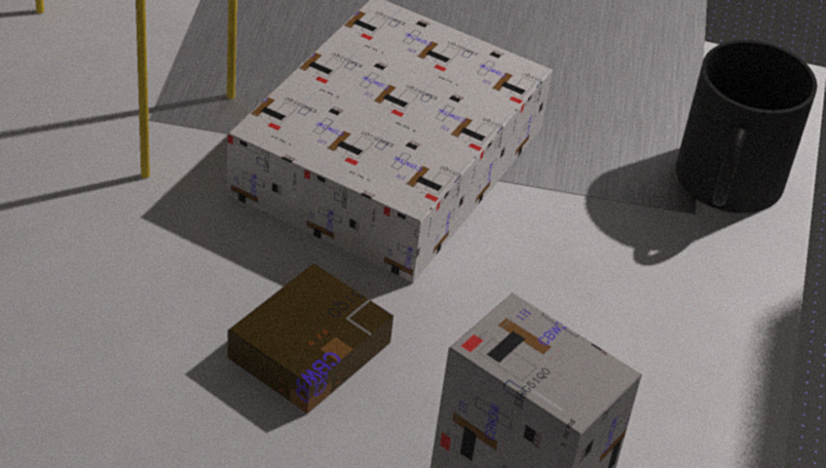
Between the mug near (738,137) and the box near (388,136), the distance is 26 centimeters.
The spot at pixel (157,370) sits 114 centimeters from the camera.
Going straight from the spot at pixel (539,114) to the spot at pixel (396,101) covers 13 centimeters.
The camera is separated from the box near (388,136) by 124 centimeters.
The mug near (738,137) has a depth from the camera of 124 centimeters.
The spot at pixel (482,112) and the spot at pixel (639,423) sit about 27 centimeters from each other.
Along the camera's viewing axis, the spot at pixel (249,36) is 142 centimeters out.
